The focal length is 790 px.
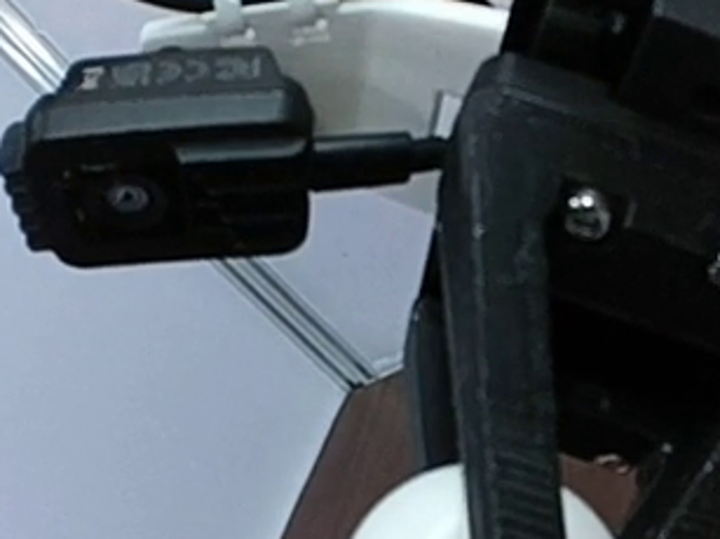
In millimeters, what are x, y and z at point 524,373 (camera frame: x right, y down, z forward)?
(19, 12, 88)

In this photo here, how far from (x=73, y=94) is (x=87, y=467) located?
1.913 feet

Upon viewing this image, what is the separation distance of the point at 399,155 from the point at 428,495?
0.226 feet

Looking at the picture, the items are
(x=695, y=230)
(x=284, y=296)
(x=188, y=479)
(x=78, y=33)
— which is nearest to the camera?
(x=695, y=230)

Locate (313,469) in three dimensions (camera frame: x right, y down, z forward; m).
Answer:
(-0.048, 0.195, 0.757)

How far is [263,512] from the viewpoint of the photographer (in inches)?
28.96

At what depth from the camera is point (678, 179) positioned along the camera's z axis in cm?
9.8

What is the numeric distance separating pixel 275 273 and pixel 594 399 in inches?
29.17

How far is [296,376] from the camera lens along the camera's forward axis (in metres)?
0.845

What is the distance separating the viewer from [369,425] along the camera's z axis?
2.442 feet

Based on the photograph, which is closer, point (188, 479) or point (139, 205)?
point (139, 205)

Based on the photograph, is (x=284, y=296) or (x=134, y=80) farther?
(x=284, y=296)

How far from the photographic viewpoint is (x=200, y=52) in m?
0.133

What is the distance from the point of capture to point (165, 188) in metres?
0.135

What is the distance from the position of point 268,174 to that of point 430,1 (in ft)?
0.139

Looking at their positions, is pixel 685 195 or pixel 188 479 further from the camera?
pixel 188 479

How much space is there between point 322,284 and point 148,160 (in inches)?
28.10

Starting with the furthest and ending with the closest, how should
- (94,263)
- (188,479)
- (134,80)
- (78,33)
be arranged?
(78,33) > (188,479) > (94,263) > (134,80)

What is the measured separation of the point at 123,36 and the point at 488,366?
0.739 metres

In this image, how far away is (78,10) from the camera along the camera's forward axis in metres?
0.736

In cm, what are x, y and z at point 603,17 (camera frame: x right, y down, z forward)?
(3.3, -3.7, 10.6)

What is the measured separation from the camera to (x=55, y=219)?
13.7 centimetres

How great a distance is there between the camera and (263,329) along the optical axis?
2.763 ft
